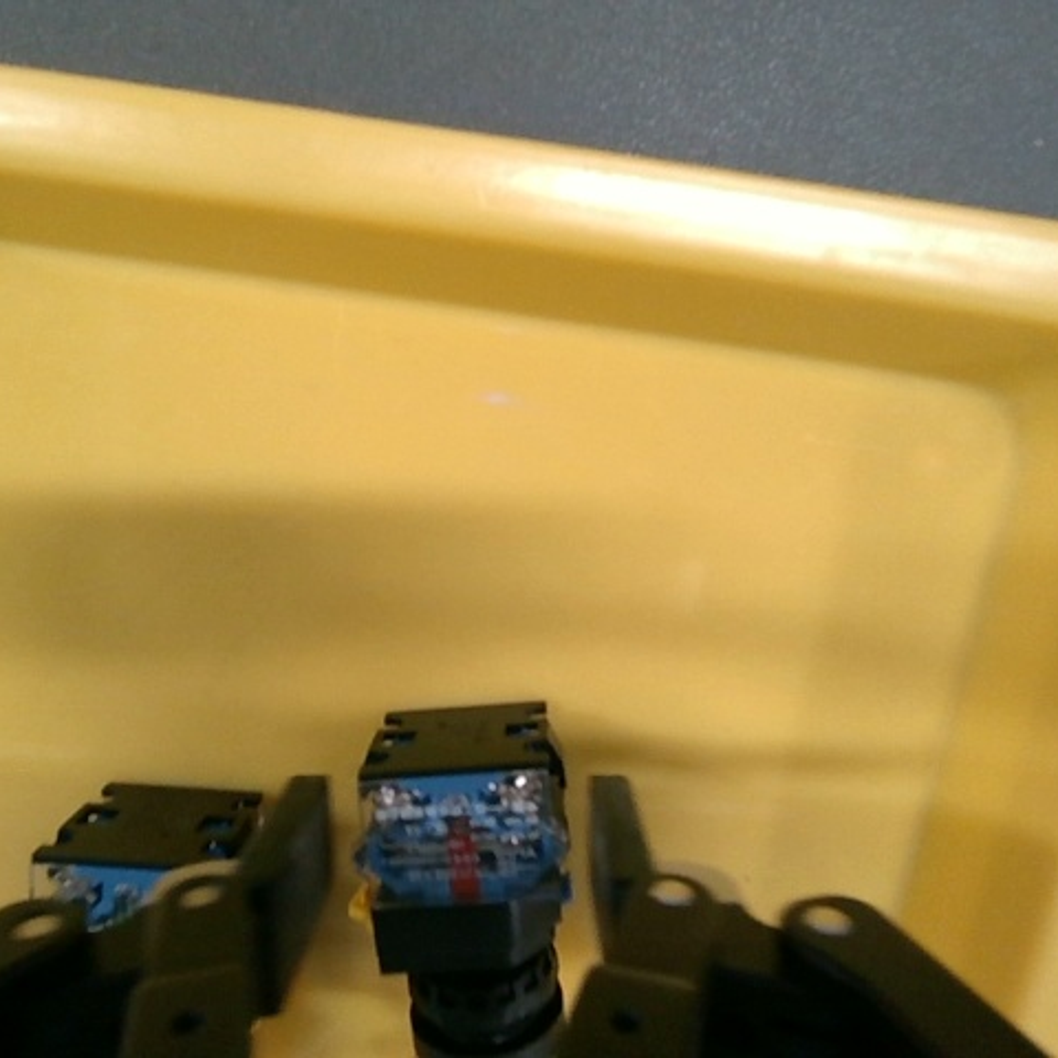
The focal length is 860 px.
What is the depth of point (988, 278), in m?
0.130
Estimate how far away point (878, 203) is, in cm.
12.7
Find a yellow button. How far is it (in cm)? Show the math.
Position in the image: (457, 849)
Opposite edges: (363, 888), (570, 876)
Size in pixels = √((570 − 363)² + (888 − 876)²) = 207 px
Real size ≈ 3.4 cm
Depth = focal length × real size / size in pixels = 860 × 3.4 / 207 = 14.1 cm
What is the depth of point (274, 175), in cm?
12.9
